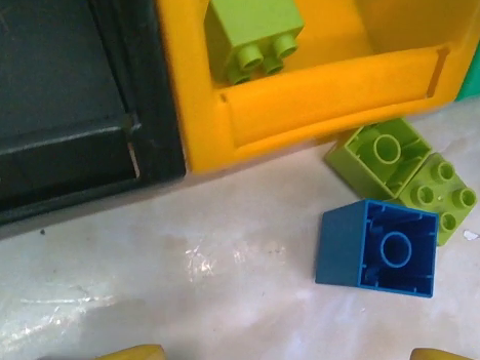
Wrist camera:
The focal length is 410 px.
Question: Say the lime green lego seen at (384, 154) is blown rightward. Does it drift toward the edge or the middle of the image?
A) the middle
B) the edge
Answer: B

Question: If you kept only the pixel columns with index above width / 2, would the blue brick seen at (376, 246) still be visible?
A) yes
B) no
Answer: A

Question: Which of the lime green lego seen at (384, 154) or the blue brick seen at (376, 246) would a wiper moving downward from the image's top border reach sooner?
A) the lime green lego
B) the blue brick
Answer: A

